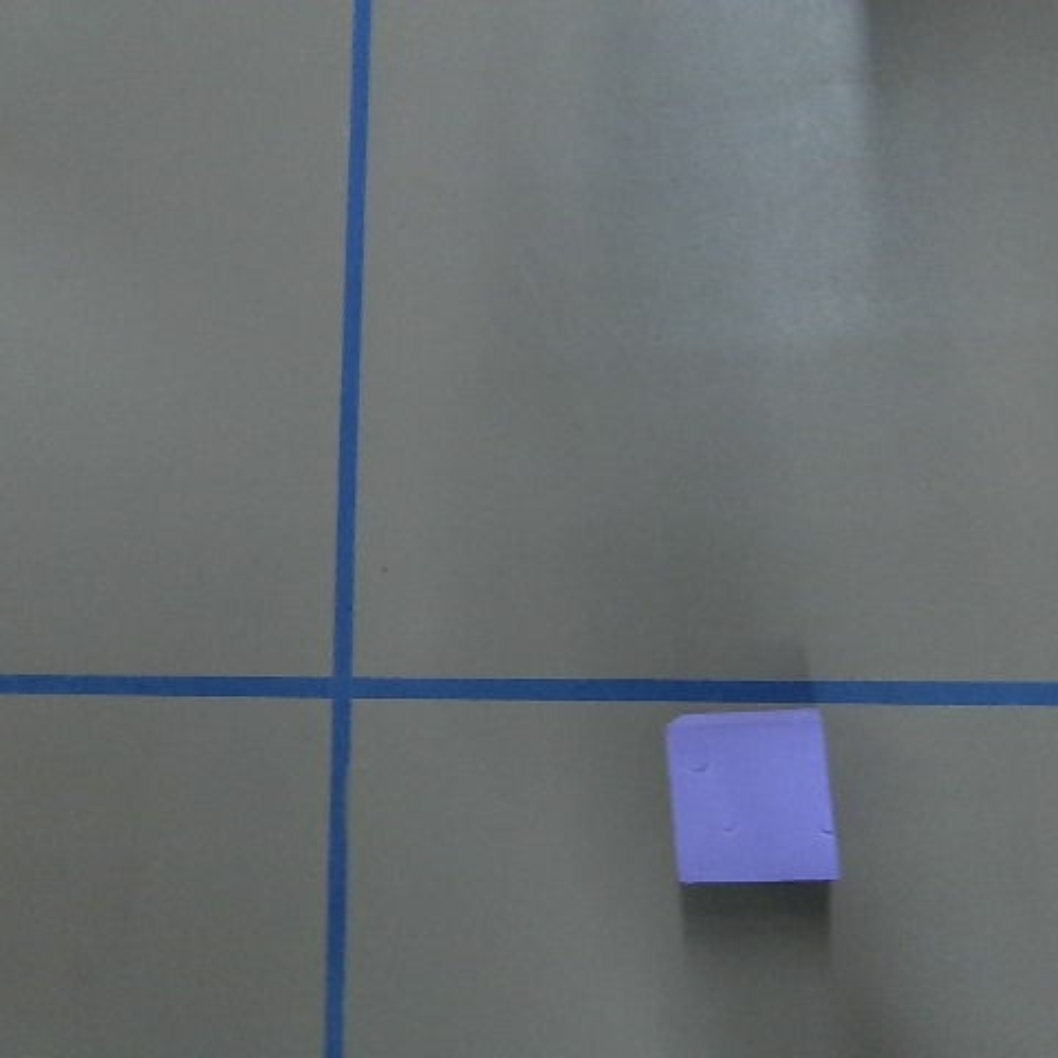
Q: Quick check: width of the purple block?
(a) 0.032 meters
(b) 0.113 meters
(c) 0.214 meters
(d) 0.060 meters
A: d
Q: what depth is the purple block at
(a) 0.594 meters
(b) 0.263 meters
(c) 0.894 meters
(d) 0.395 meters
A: d
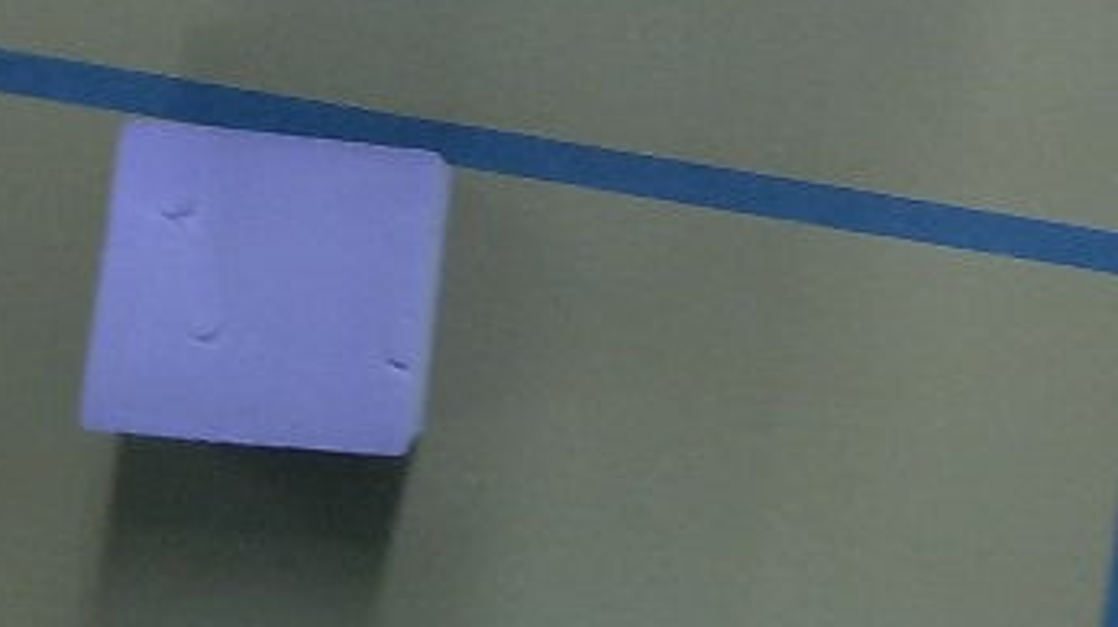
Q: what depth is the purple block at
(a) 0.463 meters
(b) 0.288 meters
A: b
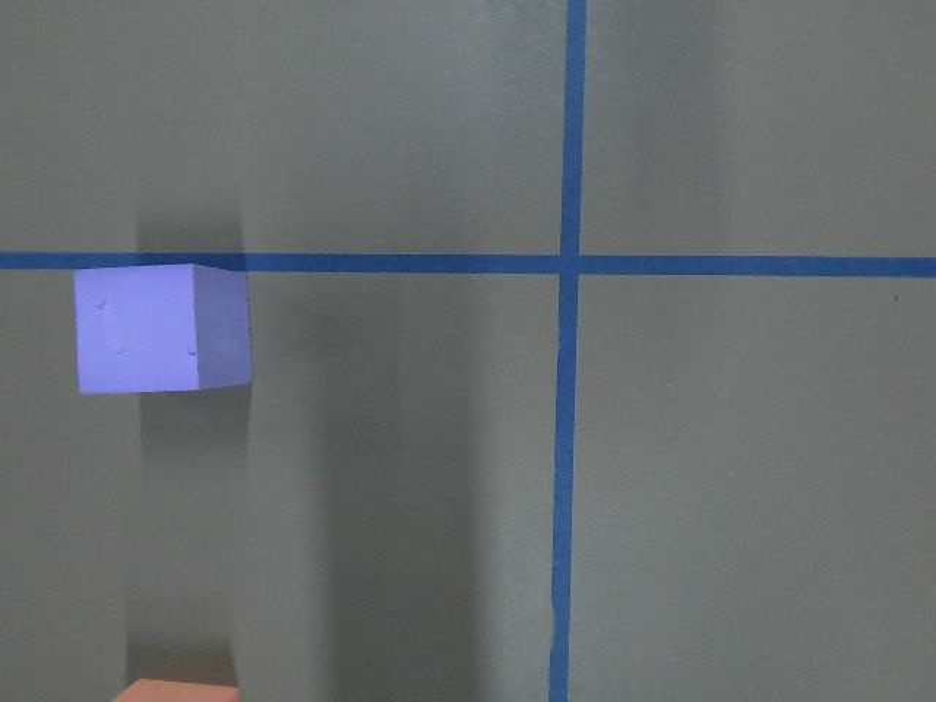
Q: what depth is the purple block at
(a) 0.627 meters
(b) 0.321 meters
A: b
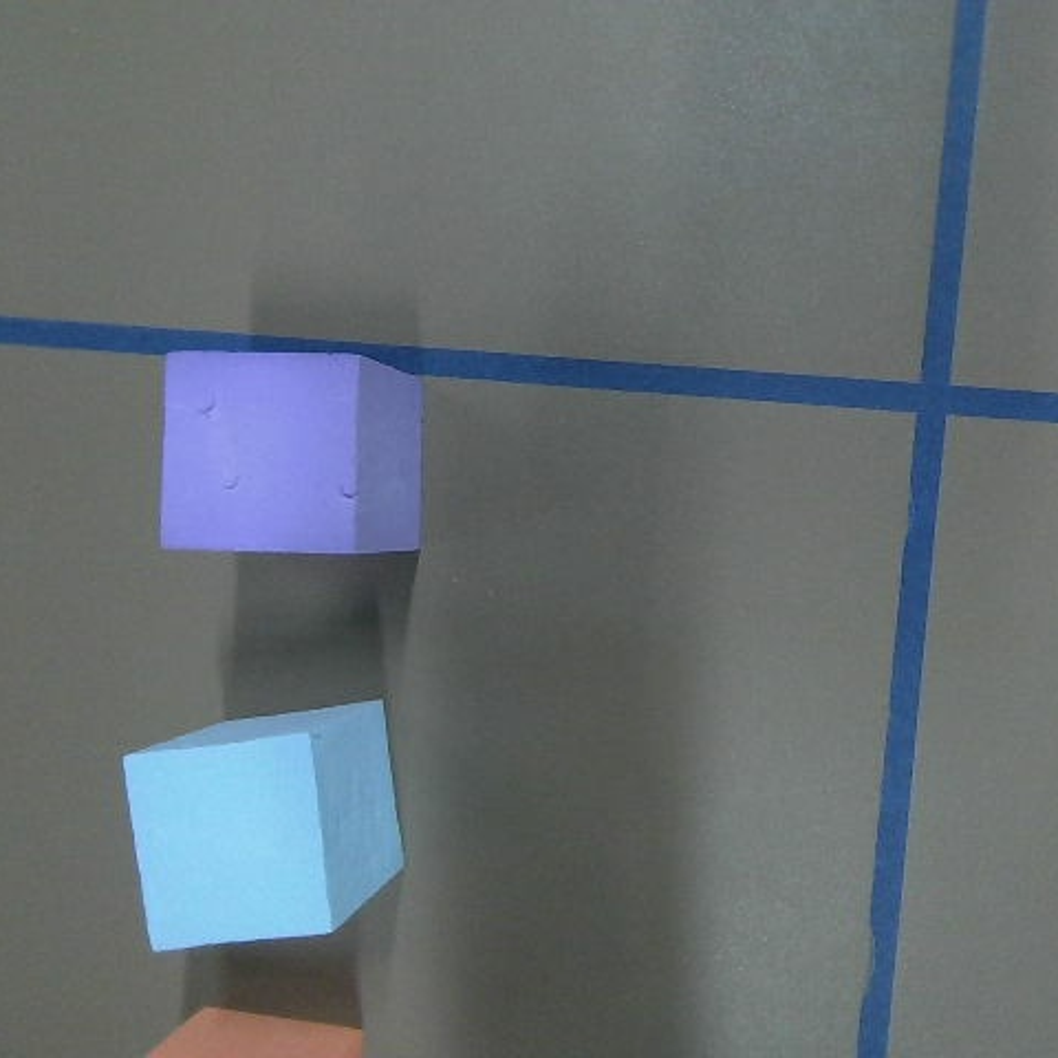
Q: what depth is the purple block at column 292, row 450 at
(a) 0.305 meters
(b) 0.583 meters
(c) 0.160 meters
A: a
